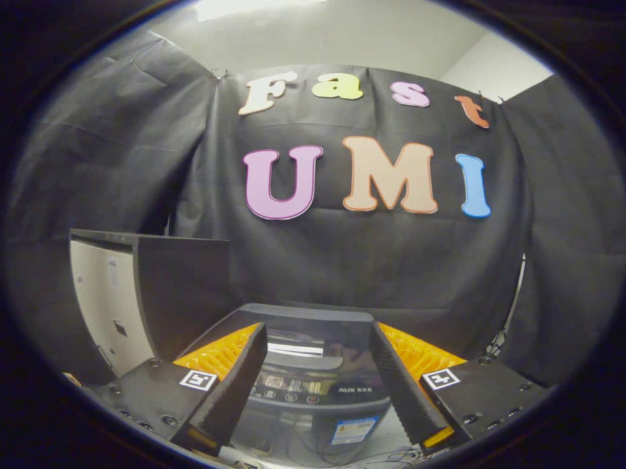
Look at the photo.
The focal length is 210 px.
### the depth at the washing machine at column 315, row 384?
Roughly 251mm from the viewpoint.

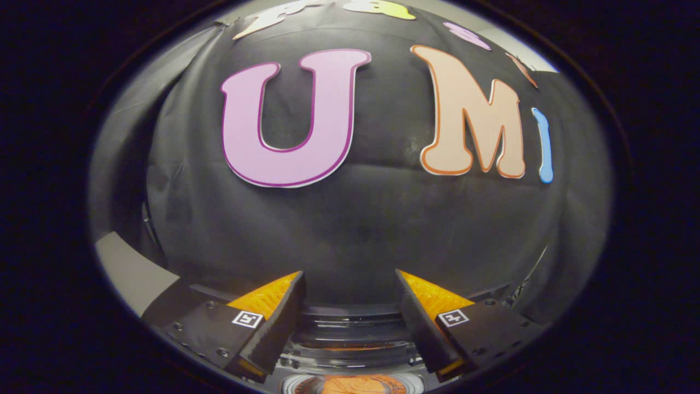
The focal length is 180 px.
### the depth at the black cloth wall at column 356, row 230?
Roughly 311mm from the viewpoint.

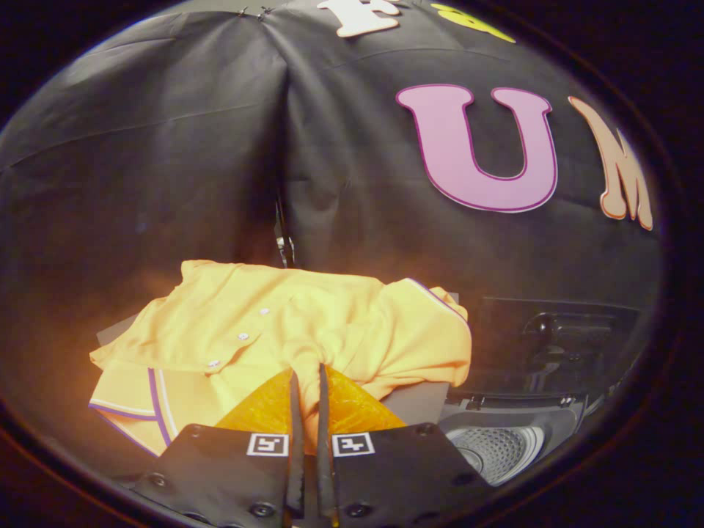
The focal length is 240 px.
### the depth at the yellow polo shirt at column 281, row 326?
Roughly 170mm from the viewpoint.

